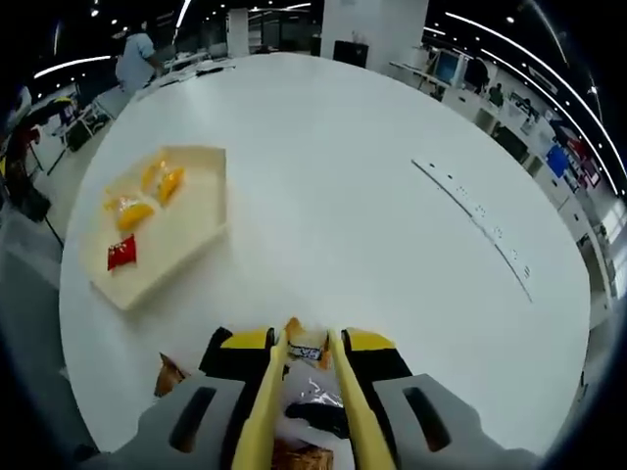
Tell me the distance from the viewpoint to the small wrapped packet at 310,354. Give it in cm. 11.9 centimeters.
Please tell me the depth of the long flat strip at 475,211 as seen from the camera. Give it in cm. 22.9 centimeters.
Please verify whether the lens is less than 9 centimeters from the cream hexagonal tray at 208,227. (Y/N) N.
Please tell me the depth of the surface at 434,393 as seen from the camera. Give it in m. 0.043 meters.
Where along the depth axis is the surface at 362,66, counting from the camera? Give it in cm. 181.4 centimeters.
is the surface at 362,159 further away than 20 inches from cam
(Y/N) N.
